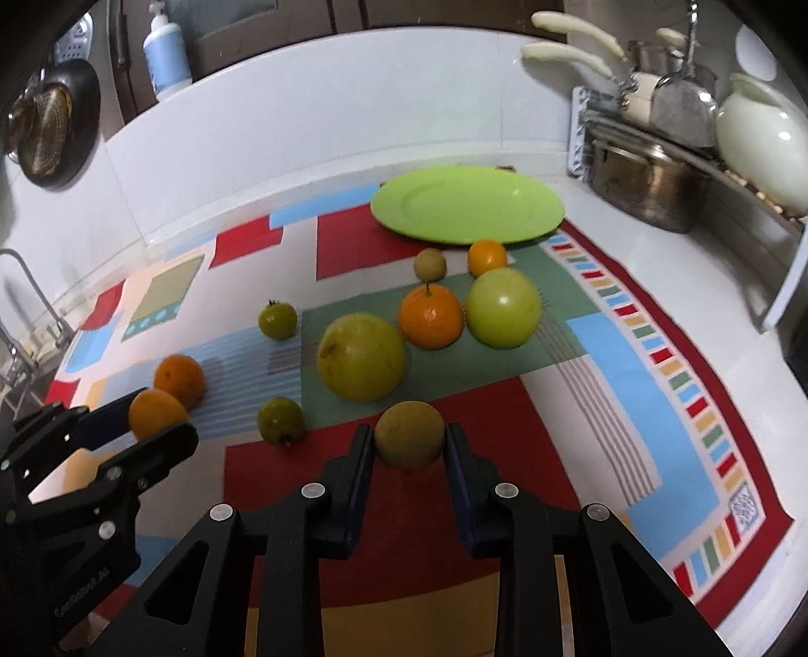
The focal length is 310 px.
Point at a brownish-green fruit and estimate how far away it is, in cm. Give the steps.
Position in the image: (408, 434)
Opposite edges: (374, 434), (443, 434)
Size in pixels = 443 - 374 = 69 px
Actual size ≈ 2.5 cm
Distance from the camera = focal length * actual size / size in pixels = 310 * 2.5 / 69 = 11.2 cm
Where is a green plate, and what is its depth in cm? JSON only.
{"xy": [458, 203], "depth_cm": 34.1}
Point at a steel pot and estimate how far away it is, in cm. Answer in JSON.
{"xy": [624, 160], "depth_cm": 28.0}
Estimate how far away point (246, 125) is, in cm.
29.3
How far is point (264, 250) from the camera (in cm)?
33.2
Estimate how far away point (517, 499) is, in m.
0.071
